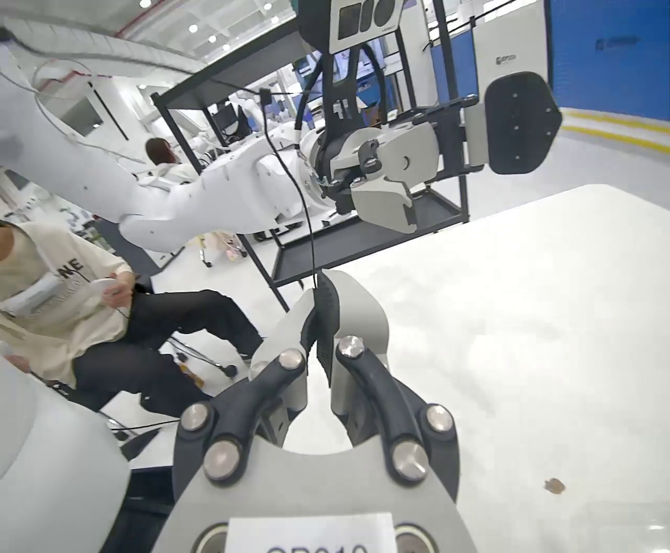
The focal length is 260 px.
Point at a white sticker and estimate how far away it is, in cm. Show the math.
Pixel: (359, 532)
Edges: (227, 532), (394, 532)
Apparent size = 394 - 227 = 167 px
True size ≈ 3.2 cm
Distance from the camera = focal length · true size / apparent size = 260 · 3.2 / 167 = 5.0 cm
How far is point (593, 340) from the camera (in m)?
0.24
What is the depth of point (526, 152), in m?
0.12
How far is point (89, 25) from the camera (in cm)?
275.4
